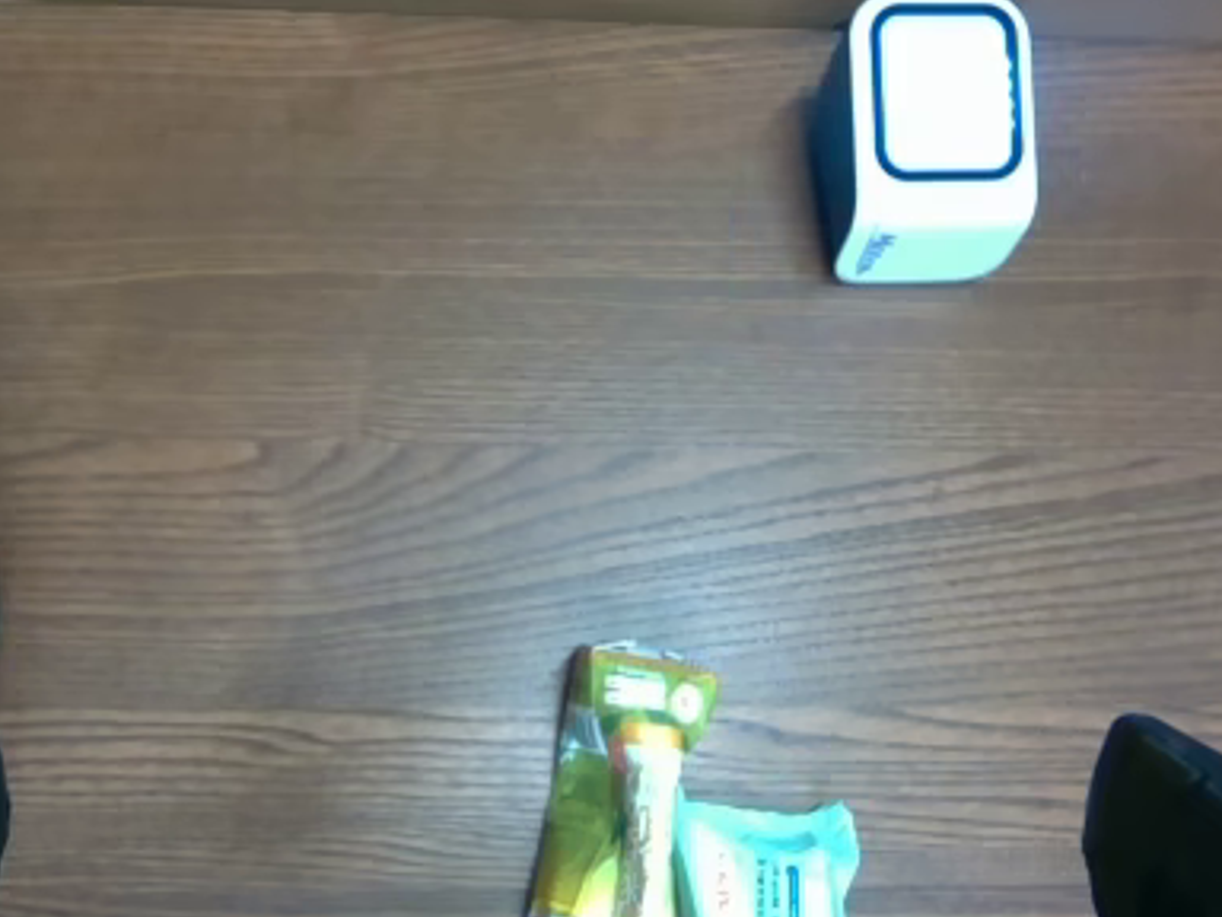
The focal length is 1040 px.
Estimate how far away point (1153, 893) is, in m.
0.07
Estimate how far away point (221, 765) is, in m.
0.44
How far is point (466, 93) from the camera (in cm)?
56.2
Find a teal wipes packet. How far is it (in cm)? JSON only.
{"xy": [762, 864], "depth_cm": 40.6}
